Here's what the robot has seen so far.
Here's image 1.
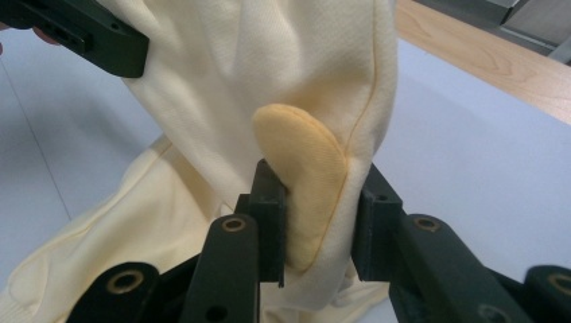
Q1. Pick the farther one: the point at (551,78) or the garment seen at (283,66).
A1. the point at (551,78)

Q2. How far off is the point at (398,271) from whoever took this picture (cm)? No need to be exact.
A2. approx. 7 centimeters

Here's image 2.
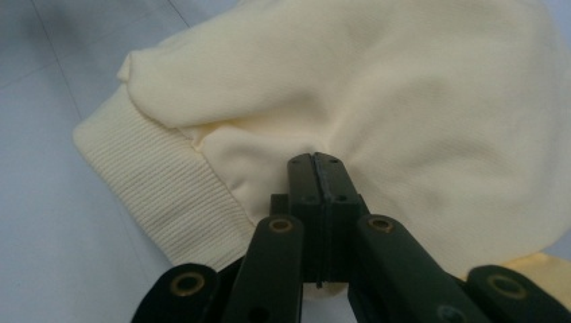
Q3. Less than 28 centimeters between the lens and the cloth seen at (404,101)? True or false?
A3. true

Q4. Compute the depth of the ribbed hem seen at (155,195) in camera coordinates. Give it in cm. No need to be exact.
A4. approx. 11 centimeters

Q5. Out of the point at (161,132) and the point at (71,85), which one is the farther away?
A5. the point at (71,85)

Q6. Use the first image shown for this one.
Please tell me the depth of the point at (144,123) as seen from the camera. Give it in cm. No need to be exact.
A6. approx. 23 centimeters

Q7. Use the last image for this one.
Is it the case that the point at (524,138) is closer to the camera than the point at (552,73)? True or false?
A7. true

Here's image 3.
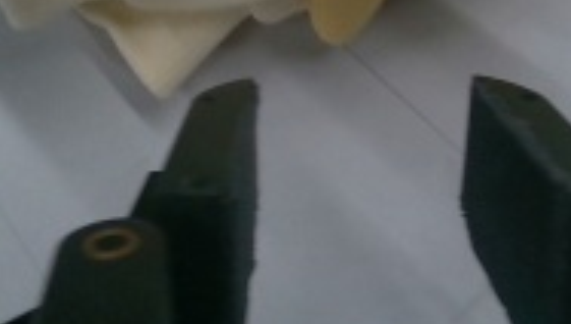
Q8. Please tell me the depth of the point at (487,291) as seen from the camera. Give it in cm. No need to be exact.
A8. approx. 15 centimeters

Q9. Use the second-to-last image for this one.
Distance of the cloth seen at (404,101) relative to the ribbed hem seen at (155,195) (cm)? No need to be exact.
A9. approx. 12 centimeters

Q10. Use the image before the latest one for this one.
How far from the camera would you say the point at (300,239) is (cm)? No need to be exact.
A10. approx. 7 centimeters

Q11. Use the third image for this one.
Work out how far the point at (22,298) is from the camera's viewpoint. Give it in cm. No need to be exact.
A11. approx. 16 centimeters

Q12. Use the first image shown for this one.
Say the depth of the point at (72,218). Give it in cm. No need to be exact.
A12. approx. 19 centimeters

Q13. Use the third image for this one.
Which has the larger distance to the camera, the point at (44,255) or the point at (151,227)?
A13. the point at (44,255)

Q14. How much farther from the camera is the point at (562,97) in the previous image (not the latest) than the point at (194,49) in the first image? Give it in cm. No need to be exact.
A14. 6 centimeters

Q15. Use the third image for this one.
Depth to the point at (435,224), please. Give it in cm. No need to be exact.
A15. approx. 15 centimeters

